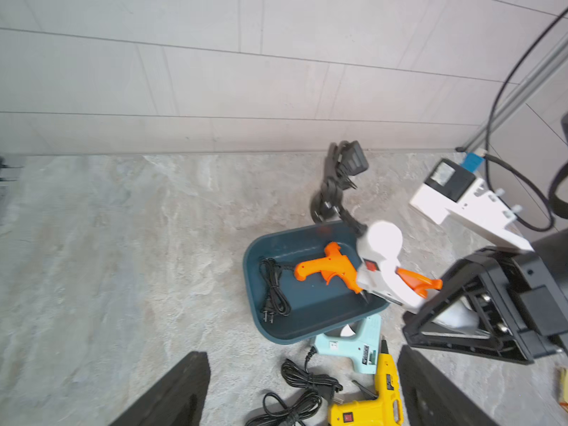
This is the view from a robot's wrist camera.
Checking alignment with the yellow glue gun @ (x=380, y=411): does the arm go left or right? Right
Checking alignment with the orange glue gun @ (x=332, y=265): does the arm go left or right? Right
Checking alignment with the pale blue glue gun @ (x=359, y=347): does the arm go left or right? Right
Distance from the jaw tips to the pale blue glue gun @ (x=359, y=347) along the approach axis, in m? 0.197 metres
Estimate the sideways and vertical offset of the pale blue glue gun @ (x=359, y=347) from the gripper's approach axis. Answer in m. Right: 0.086 metres and down: 0.252 metres
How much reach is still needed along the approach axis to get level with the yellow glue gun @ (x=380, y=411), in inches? 5.2 inches
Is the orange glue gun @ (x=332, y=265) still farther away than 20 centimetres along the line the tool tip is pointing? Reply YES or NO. YES
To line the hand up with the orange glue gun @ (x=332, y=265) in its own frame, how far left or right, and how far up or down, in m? Right: 0.050 metres and down: 0.177 metres
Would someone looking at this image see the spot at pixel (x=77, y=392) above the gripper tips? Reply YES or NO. NO
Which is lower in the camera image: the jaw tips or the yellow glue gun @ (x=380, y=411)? The yellow glue gun @ (x=380, y=411)
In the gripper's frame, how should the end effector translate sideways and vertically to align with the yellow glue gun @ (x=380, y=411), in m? Right: 0.110 metres and down: 0.299 metres
